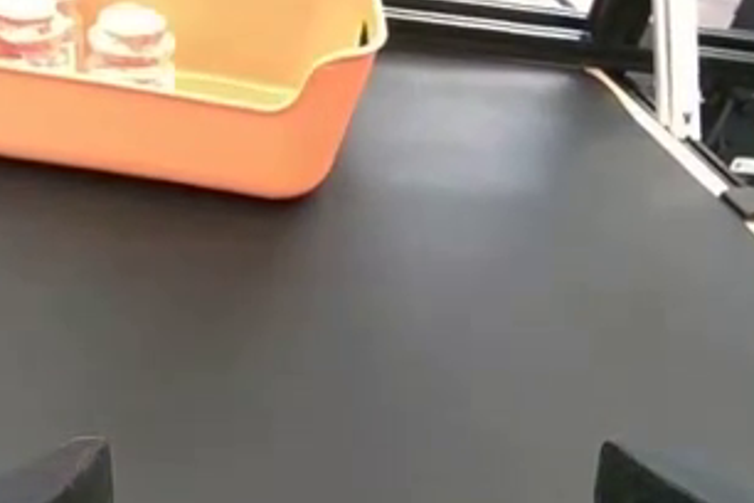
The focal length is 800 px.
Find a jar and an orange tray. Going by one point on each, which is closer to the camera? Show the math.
Jar: at (129, 35), depth ≈ 36.2 cm
Orange tray: at (269, 8), depth ≈ 43.9 cm
Comparison: 36.2 < 43.9
Answer: jar
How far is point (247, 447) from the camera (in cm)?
26.4
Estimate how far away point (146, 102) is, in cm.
33.9
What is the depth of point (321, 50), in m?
0.44
